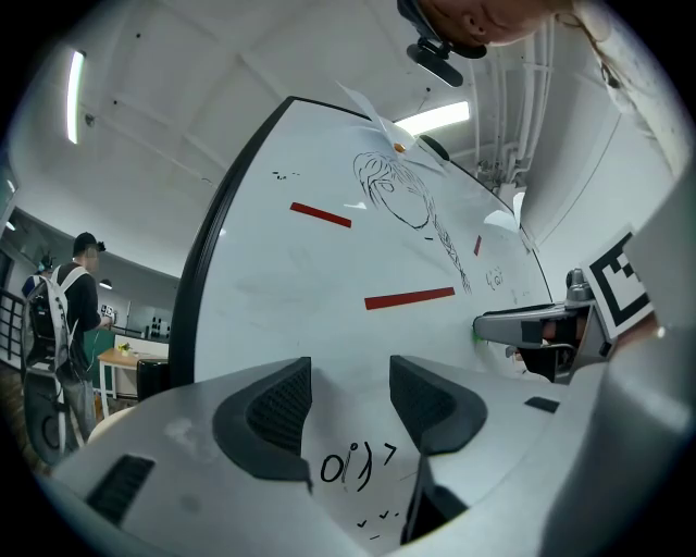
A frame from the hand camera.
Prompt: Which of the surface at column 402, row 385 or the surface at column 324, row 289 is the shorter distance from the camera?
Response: The closer one is the surface at column 402, row 385.

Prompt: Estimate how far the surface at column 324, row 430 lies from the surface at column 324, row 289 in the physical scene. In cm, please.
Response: Looks like 10.5 centimeters.

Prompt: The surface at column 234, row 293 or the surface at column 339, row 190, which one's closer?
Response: The closer one is the surface at column 234, row 293.

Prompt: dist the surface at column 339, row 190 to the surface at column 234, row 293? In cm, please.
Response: ~15.6 centimeters

